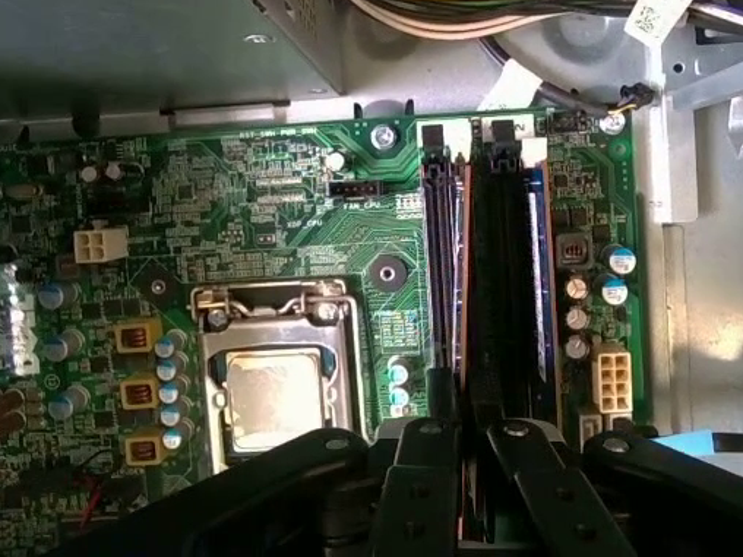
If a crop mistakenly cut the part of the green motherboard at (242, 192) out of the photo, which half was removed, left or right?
left
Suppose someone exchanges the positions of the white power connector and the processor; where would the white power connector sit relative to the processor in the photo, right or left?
left
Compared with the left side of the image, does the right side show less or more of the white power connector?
more
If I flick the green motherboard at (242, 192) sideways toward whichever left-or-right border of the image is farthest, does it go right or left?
right
